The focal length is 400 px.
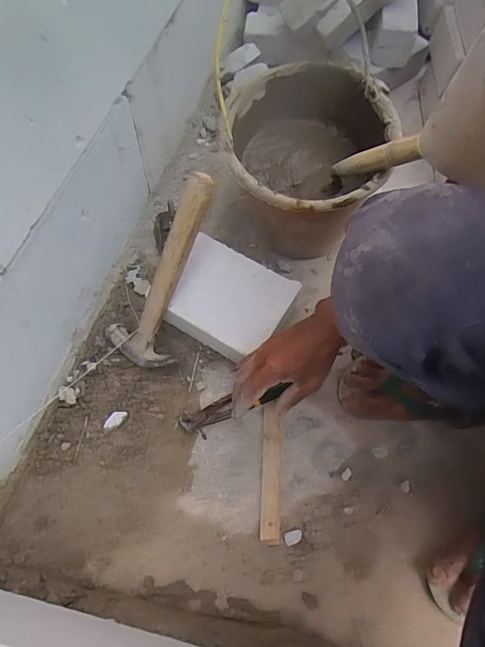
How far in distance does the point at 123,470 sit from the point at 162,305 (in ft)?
0.77

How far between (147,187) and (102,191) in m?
0.15

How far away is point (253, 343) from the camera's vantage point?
0.58 meters

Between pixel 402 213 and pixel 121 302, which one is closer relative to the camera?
pixel 402 213

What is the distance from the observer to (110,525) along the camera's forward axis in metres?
0.53

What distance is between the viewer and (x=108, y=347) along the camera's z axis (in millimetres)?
648

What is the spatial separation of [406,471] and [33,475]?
1.707 feet

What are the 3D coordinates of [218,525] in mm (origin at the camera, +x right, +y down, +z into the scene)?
(-32, 267, 535)

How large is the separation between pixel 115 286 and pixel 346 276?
1.629 feet

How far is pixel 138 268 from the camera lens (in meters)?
0.70

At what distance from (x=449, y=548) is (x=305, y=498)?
0.19m

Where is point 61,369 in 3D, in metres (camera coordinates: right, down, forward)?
(-0.260, 0.066, 0.582)

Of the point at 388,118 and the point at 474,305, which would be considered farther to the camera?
the point at 388,118

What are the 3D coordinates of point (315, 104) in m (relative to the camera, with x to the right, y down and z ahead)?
(0.122, -0.368, 0.680)

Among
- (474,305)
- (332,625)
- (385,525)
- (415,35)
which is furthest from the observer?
(415,35)

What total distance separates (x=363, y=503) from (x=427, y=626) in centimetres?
14.8

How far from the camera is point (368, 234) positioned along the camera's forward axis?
252mm

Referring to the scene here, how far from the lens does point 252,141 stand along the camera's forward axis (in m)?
0.66

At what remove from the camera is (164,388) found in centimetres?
61.5

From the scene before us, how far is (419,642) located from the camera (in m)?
0.48

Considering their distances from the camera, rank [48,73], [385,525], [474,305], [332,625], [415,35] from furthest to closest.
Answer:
[415,35] → [48,73] → [385,525] → [332,625] → [474,305]

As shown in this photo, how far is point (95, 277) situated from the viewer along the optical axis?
24.28 inches
